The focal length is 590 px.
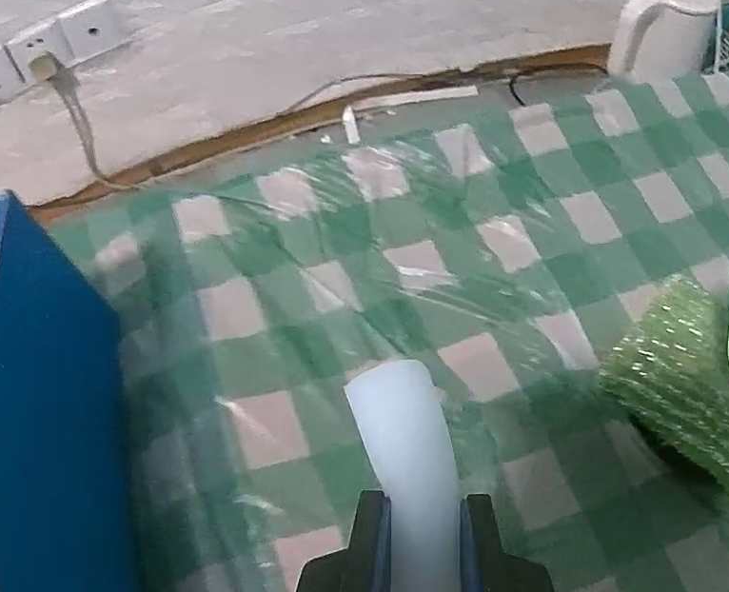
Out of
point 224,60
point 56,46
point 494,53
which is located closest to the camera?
point 56,46

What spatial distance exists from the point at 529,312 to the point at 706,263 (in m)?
0.12

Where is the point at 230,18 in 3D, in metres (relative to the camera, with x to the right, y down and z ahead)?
(-0.195, -0.396, 0.751)

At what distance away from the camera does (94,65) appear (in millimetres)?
737

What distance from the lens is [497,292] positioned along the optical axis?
30.7cm

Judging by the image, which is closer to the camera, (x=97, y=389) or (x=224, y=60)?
(x=97, y=389)

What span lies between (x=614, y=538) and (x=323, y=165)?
258 mm

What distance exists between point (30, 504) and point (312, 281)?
0.18 metres

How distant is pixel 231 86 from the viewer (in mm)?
845

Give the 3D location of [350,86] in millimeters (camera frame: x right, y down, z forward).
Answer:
(-27, -342, 910)

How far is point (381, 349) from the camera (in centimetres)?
28.9

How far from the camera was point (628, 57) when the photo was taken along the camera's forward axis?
0.75m

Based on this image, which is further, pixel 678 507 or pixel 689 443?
pixel 678 507

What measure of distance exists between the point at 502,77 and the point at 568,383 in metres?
0.81

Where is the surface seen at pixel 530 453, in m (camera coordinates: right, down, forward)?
(0.078, 0.073, 0.259)

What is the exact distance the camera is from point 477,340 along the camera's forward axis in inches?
11.56

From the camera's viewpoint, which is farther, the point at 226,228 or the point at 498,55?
the point at 498,55

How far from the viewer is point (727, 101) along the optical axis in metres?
0.37

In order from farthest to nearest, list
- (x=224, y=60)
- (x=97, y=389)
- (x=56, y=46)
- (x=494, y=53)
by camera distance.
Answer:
(x=494, y=53)
(x=224, y=60)
(x=56, y=46)
(x=97, y=389)

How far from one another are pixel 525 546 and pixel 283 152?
78.8 centimetres

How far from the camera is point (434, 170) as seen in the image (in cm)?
34.2

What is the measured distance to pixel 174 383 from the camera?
0.912 feet

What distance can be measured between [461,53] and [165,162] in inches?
20.30
